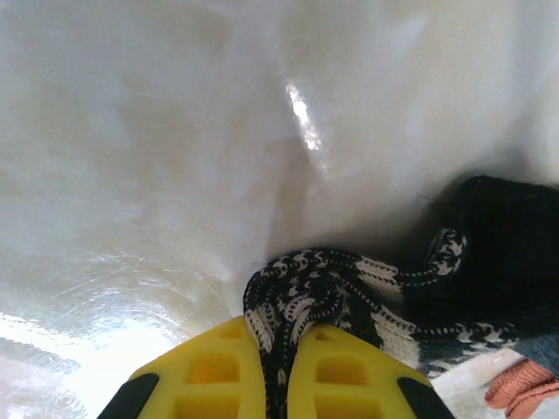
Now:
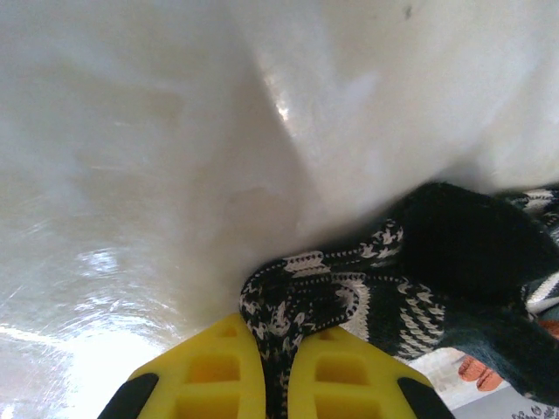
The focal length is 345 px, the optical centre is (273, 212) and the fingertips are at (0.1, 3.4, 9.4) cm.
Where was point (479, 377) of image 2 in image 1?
[508, 405]
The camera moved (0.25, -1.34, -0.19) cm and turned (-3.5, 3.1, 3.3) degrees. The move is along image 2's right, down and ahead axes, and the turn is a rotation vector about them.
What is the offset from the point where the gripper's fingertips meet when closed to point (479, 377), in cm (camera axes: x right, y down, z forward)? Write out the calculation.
In image 1: (508, 405)
Lens distortion: small
Without the rotation = (508, 405) rotated by (3.5, -3.1, -3.3) degrees = (485, 360)
Shift in y = 360 − 377 = -17 px
Pixels from centre = 360 − 212 = 148 px
Depth = (focal length × move down − pixels from centre × move ahead) ÷ shift = (345 × (-1.34) − 148 × (-0.19)) ÷ (-17) = (-462.3 − (-28.12)) ÷ (-17) = -434.18 ÷ (-17) = 25.5 cm
Right of the camera ≈ 15.5 cm
Down from the camera ≈ 12.4 cm
From the fingertips = (right, down, depth) − fingertips = (15.5, 12.4, 25.5) − (0.1, 3.4, 9.4) = (15.4, 9.0, 16.1) cm
Between the fingers? no
